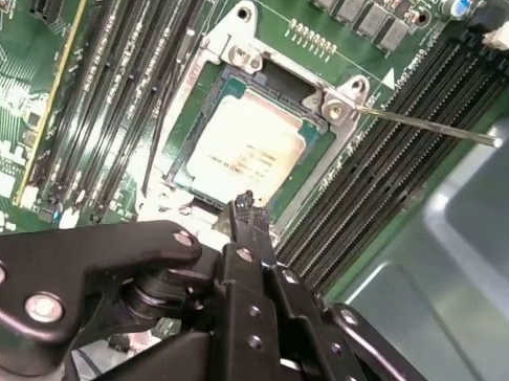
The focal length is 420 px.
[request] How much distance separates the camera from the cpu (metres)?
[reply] 0.180 m
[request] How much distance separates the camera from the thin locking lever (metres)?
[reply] 0.134 m
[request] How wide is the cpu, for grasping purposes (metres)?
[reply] 0.042 m
